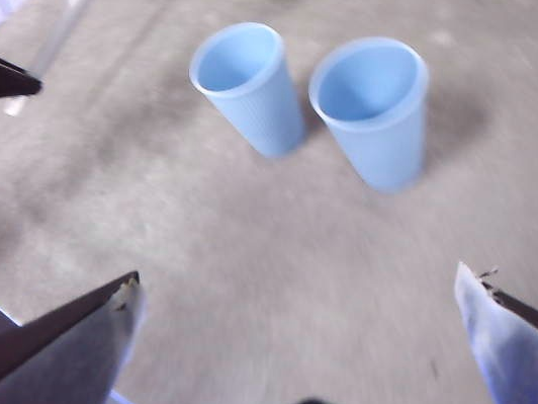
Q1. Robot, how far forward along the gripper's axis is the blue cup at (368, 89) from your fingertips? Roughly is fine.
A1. 27 centimeters

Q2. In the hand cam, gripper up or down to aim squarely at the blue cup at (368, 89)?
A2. up

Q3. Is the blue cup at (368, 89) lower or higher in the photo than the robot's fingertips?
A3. higher

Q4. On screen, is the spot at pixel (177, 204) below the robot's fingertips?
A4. no

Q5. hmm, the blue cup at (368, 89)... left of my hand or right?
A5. right

